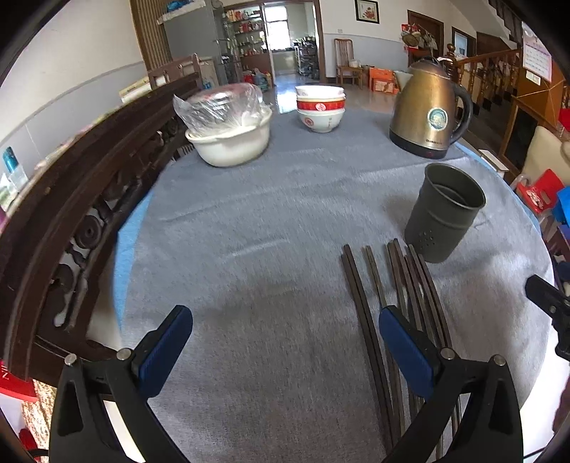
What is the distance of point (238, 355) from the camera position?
197 mm

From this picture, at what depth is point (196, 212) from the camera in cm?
34.0

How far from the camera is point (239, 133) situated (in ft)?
1.113

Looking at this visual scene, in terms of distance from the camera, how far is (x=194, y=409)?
158mm

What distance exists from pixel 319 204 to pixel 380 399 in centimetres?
26.6

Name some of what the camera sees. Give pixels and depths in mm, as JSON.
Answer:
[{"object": "brass electric kettle", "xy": [428, 110], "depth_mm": 312}, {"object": "plastic-wrapped dish", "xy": [232, 127], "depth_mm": 341}, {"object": "empty dark metal holder cup", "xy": [445, 212], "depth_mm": 178}]

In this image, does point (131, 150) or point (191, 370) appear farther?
point (131, 150)

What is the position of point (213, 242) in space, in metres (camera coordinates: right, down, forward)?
(-0.099, -0.003, 0.296)

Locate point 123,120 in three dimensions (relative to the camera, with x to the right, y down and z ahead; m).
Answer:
(-0.344, -0.266, 0.315)

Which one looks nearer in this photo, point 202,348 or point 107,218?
point 202,348

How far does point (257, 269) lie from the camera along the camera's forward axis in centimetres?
26.0

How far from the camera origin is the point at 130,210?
0.377 meters

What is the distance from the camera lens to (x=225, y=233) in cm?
30.4

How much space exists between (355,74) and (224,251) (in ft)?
14.884

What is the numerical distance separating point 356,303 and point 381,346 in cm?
5.4

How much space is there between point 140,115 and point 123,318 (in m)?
0.452

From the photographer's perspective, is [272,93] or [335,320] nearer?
[335,320]

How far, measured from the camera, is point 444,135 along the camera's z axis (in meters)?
0.337
